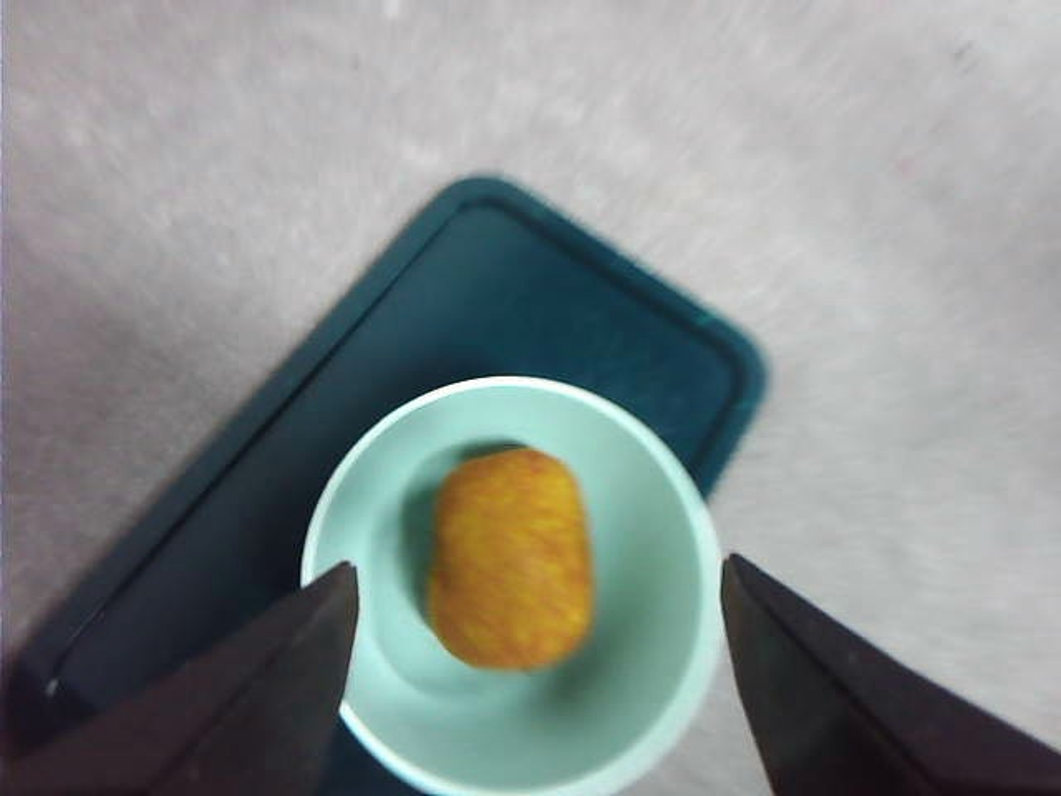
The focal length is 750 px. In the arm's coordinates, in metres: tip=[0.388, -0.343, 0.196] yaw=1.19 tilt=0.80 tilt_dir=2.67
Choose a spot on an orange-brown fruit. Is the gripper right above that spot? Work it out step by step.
Orange-brown fruit: pixel (509, 559)
Where the gripper would land: (512, 661)
Gap right in the picture ≈ -0.002 m
Gap up in the picture ≈ 0.028 m
Picture right, in the arm's axes = (cos(yaw), sin(yaw)) = (cos(1.19), sin(1.19)) = (0.372, 0.928)
Picture up, in the arm's axes = (-sin(yaw), cos(yaw)) = (-0.928, 0.372)
Move = gap right × picture right + gap up × picture up = -0.002 × (0.372, 0.928) + 0.028 × (-0.928, 0.372) = (-0.027, 0.009) m
Target = tip + move = (0.388, -0.343) + (-0.027, 0.009) = (0.361, -0.334) m
Distance to move = √((-0.027)² + 0.009²) = 0.028 m
Lined up (within 0.02 m)? 0.028 ≥ 0.02, so no
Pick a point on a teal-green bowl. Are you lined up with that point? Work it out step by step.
Teal-green bowl: pixel (657, 662)
Where the gripper would land: (512, 661)
Gap right in the picture ≈ 0.044 m
Gap up in the picture ≈ -0.001 m
Picture right, in the arm's axes = (cos(yaw), sin(yaw)) = (cos(1.19), sin(1.19)) = (0.372, 0.928)
Picture up, in the arm's axes = (-sin(yaw), cos(yaw)) = (-0.928, 0.372)
Move = gap right × picture right + gap up × picture up = 0.044 × (0.372, 0.928) + (-0.001) × (-0.928, 0.372) = (0.017, 0.040) m
Target = tip + move = (0.388, -0.343) + (0.017, 0.040) = (0.405, -0.303) m
Distance to move = √(0.017² + 0.040²) = 0.043 m
Lined up (within 0.02 m)? 0.043 ≥ 0.02, so no
